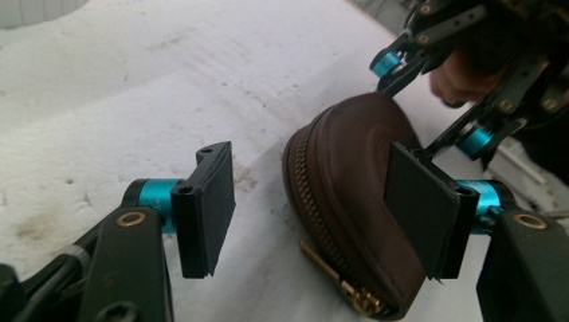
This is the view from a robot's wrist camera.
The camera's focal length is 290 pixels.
(1) How far is the brass zipper @ 336,275 from me, looking through this camera (mm)? Answer in JSON.
Solution: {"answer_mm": 117}
(2) Of the two, pixel 325,302 and pixel 227,133, which is closest to the camera? Answer in JSON.
Solution: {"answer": "pixel 325,302"}
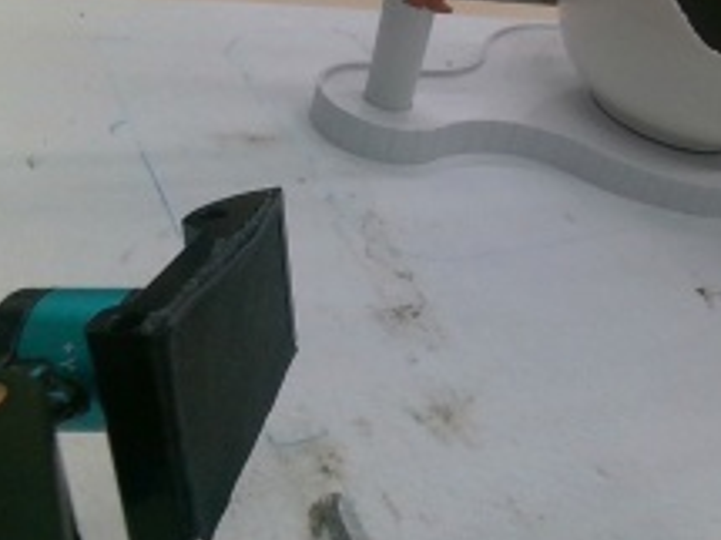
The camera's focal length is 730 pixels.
(3) How far is the white egg-shaped bowl @ 705,11 from me, looking through this camera (mm)? Answer in JSON.
Solution: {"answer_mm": 272}
(4) Of the two, pixel 387,347 and pixel 229,48, which is closest to the camera? Answer in JSON.
Solution: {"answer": "pixel 387,347"}
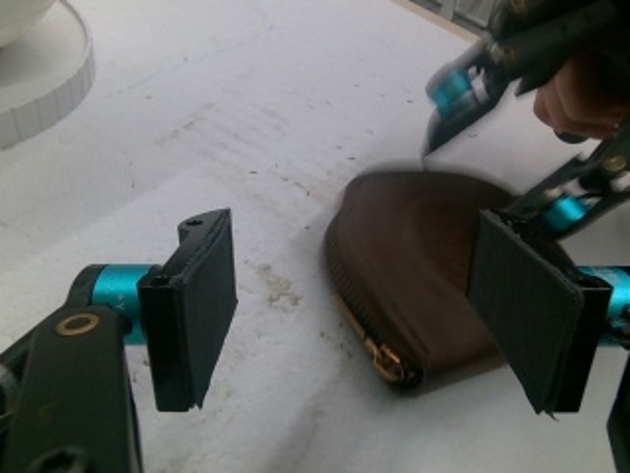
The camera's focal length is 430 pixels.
(5) How far is pixel 512,207 from me, looking through this camera (mm)? Answer in JSON.
Solution: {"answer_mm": 168}
(6) Of the two, pixel 69,111 and pixel 247,446, which is closest to the camera? Answer in JSON.
Solution: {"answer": "pixel 247,446"}
